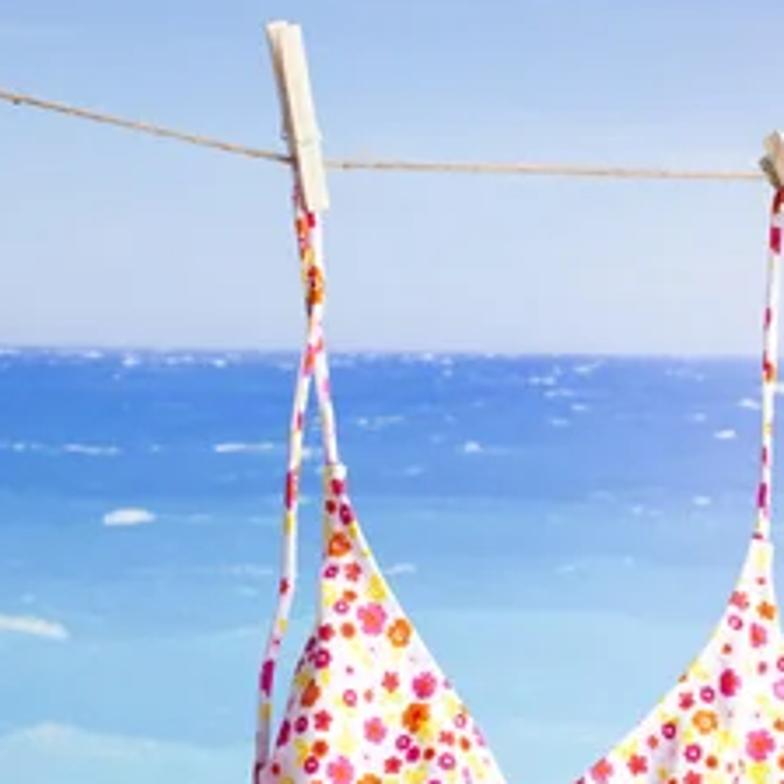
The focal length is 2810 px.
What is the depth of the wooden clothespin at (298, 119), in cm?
239.6
